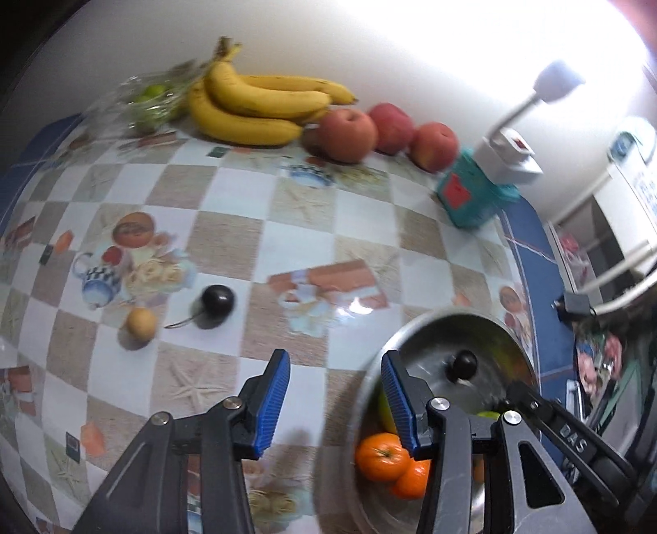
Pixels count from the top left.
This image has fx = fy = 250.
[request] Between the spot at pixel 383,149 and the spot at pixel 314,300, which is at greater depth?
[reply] spot at pixel 383,149
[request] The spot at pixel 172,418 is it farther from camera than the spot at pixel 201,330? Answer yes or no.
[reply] No.
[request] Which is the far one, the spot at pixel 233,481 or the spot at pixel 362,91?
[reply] spot at pixel 362,91
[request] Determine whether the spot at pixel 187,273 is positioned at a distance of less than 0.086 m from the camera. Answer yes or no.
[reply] No.
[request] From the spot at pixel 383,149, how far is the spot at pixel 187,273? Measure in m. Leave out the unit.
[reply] 0.294
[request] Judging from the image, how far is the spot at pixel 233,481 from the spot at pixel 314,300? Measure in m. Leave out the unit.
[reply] 0.166
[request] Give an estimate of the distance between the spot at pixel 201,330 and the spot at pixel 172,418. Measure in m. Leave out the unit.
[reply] 0.118
